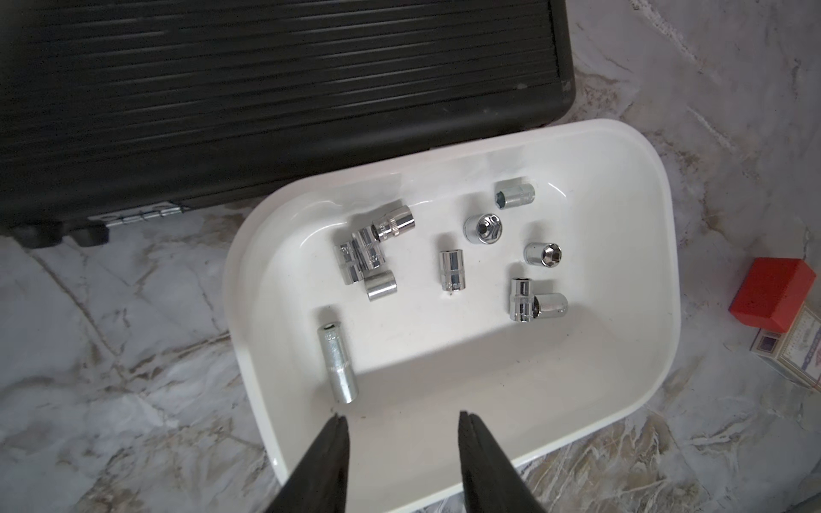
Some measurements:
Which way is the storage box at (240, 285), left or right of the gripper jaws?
Left
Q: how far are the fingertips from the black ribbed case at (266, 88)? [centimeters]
Around 13.6 cm
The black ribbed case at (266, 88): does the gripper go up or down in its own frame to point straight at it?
Up
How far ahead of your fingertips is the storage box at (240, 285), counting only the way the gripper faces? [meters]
Around 0.046 m
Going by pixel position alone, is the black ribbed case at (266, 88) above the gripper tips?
Yes
